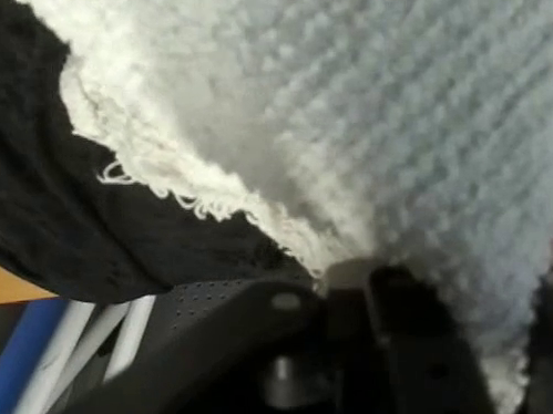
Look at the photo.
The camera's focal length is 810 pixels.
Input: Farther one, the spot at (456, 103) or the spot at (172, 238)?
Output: the spot at (172, 238)
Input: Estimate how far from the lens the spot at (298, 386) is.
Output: 12.2 centimetres
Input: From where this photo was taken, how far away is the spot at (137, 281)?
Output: 59.8 centimetres
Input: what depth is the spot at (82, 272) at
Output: 59.2 centimetres
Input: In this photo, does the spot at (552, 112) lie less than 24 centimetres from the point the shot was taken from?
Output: yes
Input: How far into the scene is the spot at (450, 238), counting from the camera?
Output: 13.3 centimetres
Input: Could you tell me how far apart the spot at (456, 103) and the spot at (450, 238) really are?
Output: 2.2 centimetres
